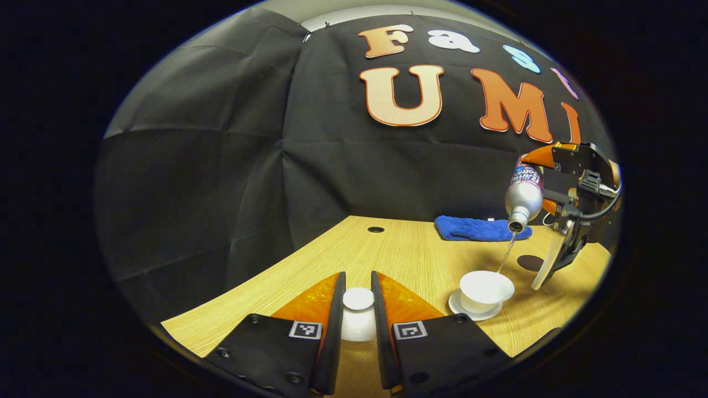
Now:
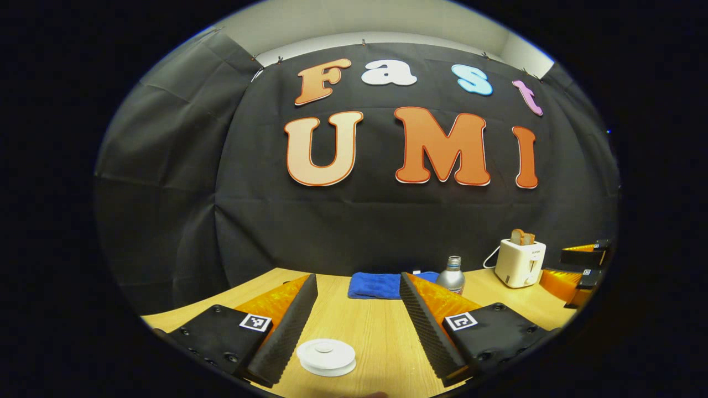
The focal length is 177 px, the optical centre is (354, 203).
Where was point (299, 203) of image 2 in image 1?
[382, 143]
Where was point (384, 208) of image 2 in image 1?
[471, 152]
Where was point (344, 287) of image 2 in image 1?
[432, 230]
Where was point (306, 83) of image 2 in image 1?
[372, 41]
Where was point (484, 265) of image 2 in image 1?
[542, 222]
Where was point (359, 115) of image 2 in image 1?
[439, 68]
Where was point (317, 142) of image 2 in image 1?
[400, 88]
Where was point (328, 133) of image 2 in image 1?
[410, 81]
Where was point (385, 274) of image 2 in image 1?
[467, 218]
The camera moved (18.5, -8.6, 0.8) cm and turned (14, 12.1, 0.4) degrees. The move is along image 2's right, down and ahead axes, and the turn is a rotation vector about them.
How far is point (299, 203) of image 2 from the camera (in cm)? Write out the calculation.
Match in image 1: (382, 143)
Lens distortion: too large to triangulate
Depth by eye: about 64.4 cm
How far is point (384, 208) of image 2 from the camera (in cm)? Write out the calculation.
Match in image 1: (471, 152)
Lens distortion: too large to triangulate
Depth by eye: about 59.4 cm
